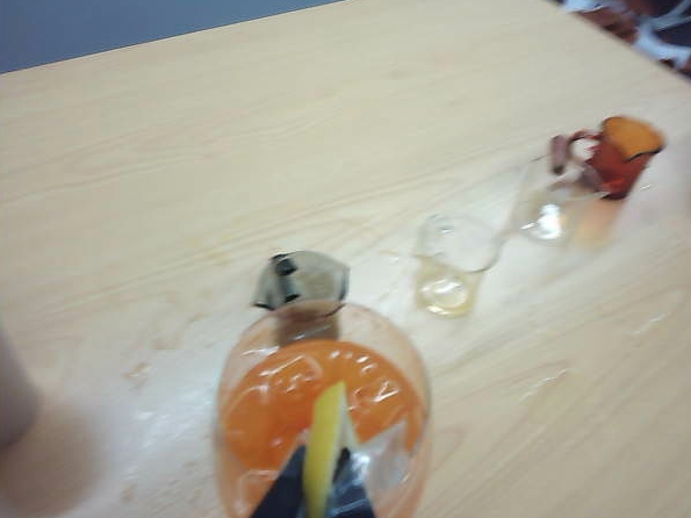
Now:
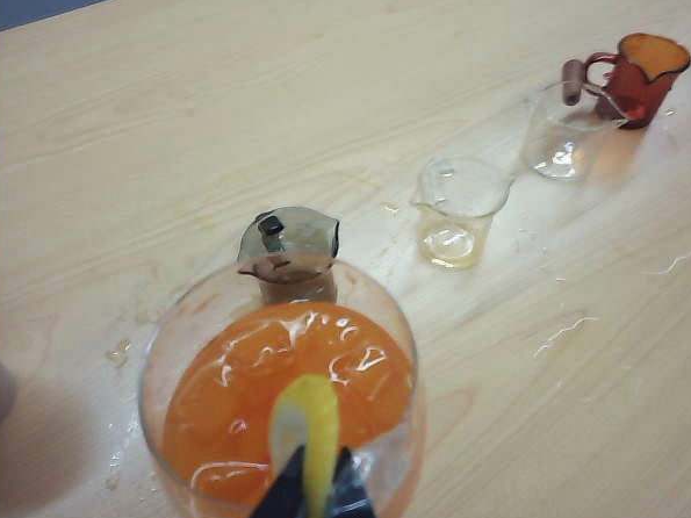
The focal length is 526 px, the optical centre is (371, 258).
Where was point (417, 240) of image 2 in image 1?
[415, 288]
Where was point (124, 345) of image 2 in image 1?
[143, 367]
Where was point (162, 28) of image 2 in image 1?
[188, 76]
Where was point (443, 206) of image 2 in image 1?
[440, 258]
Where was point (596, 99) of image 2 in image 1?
[579, 171]
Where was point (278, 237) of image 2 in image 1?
[290, 277]
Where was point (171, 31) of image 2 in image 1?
[196, 80]
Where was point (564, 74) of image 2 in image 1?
[551, 148]
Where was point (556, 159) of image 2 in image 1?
[543, 222]
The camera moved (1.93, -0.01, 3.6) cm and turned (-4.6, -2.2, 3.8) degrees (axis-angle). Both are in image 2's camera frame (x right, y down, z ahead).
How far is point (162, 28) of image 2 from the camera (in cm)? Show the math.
Same point in image 1: (188, 76)
Lens distortion: small
Corrected for the turn = (188, 76) rotated by (4.6, 2.2, -3.8) degrees = (192, 42)
Shift in x = 192 - 162 = 30 px
Pixels from centre = 192 - 371 = -179 px
Depth = (focal length * move right - pixels from centre * move ahead) / shift = (526 * 1.93 - (-179) * 3.6) / 30 = (1015.18 - (-644.4)) / 30 = 1659.58 / 30 = 55.3 cm
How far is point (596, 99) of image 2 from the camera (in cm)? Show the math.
Same point in image 1: (579, 171)
Lens distortion: small
Corrected for the turn = (579, 171) rotated by (4.6, 2.2, -3.8) degrees = (599, 110)
Shift in y = 110 - 99 = 11 px
Pixels from centre = 110 - 258 = -148 px
Depth = (focal length * move down - pixels from centre * move ahead) / shift = (526 * (-0.01) - (-148) * 3.6) / 11 = (-5.26 - (-532.8)) / 11 = 527.54 / 11 = 48.0 cm
